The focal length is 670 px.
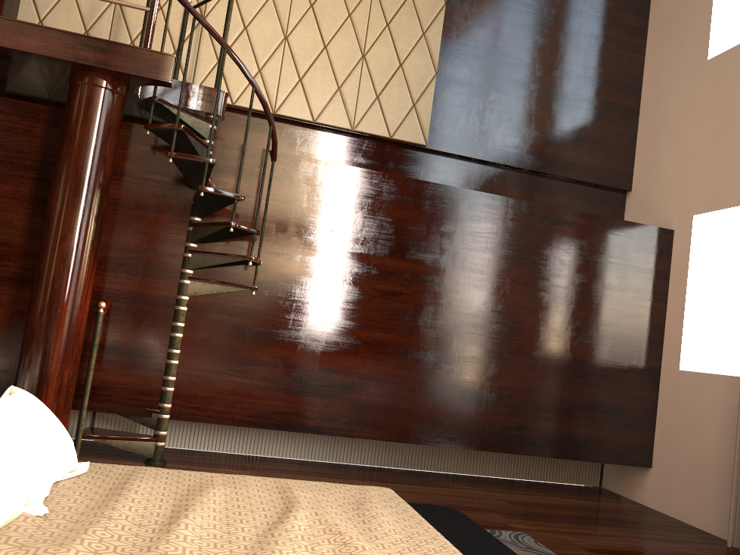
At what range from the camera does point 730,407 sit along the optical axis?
4.28 metres

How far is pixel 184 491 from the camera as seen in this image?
2.11 metres

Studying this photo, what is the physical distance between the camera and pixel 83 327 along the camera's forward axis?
380cm

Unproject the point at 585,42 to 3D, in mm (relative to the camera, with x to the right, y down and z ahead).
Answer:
(1824, -1987, 5664)

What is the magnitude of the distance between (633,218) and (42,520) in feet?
16.7

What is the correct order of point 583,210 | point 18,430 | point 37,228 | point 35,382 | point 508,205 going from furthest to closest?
point 583,210, point 508,205, point 37,228, point 35,382, point 18,430

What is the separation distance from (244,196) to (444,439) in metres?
2.09

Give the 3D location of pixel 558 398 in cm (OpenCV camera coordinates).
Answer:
(135, 86, 477)

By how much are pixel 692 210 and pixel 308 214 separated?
2819 mm

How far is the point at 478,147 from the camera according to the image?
5.37 metres

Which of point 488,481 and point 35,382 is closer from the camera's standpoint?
point 35,382

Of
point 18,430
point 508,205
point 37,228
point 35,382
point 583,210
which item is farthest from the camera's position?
point 583,210

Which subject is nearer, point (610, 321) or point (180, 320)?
point (180, 320)

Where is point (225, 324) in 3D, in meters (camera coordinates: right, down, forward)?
(-0.91, 0.29, 4.25)

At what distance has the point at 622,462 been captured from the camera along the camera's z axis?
16.0ft

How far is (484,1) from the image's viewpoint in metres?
5.46

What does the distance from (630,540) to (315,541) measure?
2764 millimetres

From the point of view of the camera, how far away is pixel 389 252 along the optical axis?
4534 millimetres

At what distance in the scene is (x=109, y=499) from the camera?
73.5 inches

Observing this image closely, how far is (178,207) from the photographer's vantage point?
4220mm

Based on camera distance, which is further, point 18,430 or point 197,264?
point 197,264

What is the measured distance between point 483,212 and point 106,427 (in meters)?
2.99

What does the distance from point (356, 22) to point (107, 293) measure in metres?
2.76
